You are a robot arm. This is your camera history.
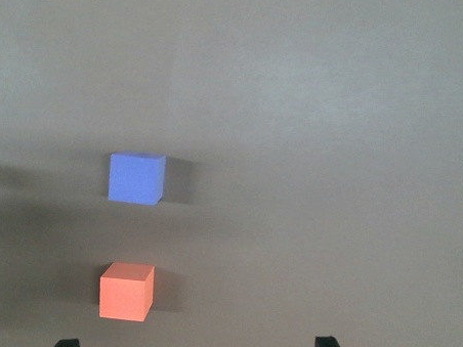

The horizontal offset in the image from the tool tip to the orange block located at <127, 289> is 11.8 centimeters left.
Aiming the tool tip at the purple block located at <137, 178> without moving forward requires 9.6 centimeters left and 4.9 centimeters up.
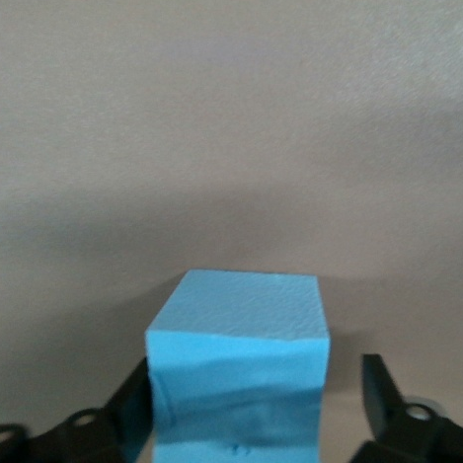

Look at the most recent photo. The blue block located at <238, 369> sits 4.2 centimeters from the gripper's fingertips.
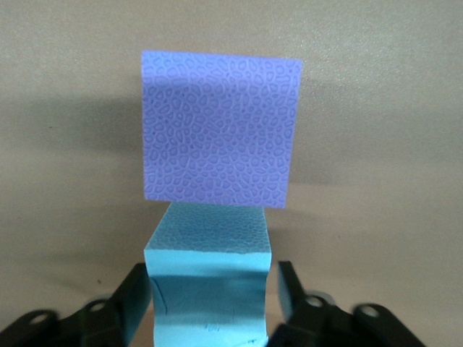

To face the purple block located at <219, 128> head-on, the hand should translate 0.5 centimeters right and 8.3 centimeters up.
